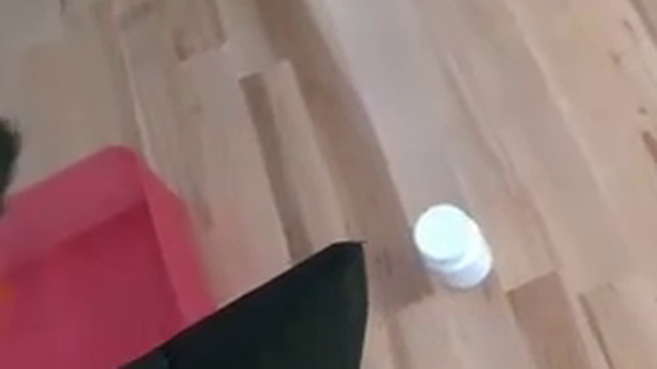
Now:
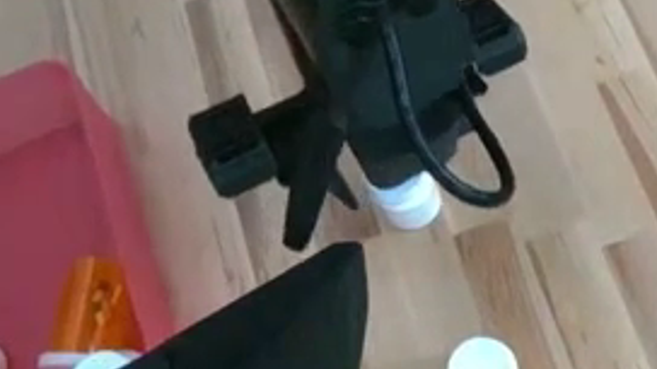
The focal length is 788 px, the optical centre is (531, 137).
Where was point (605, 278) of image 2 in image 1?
out of view
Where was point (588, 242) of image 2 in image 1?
[641, 293]
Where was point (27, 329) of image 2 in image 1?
out of view
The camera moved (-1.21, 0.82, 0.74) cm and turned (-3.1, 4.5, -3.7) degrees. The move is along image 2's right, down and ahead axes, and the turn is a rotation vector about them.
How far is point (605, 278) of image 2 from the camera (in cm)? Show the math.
Match in image 1: out of view, so can't triangulate
Depth ≈ 52.0 cm
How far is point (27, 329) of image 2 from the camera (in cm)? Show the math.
Match in image 1: out of view, so can't triangulate
Depth ≈ 51.0 cm
